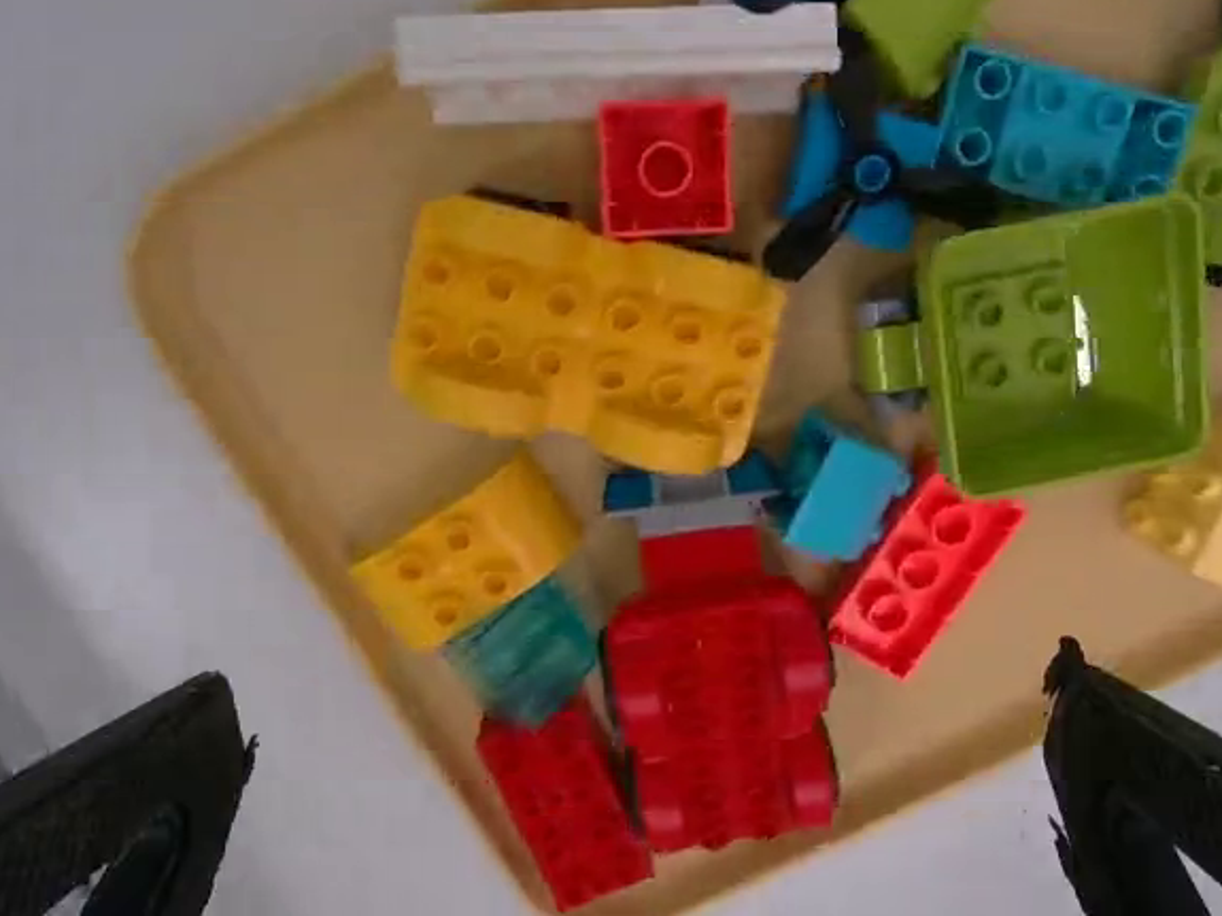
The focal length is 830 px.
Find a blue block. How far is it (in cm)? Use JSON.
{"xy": [1053, 134], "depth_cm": 21.2}
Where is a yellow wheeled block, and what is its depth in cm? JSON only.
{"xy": [536, 321], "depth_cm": 21.3}
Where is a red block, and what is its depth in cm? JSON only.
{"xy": [664, 149], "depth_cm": 20.6}
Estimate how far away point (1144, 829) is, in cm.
8.1
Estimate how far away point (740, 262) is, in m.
0.21
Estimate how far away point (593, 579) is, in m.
0.25
